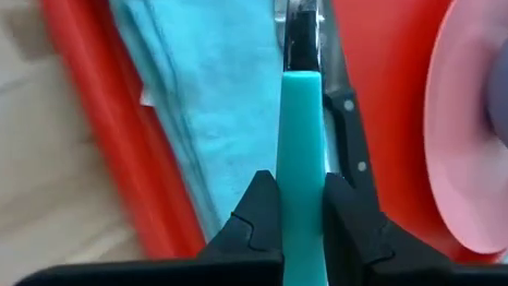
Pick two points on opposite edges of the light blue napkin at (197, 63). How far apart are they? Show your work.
Actual span ≈ 7.5 cm
Endpoints: (145, 85), (274, 31)
Span in the image = √((274 − 145)² + (85 − 31)²) = 140 px
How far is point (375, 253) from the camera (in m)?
0.062
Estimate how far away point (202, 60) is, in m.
0.173
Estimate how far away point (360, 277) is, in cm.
6.8
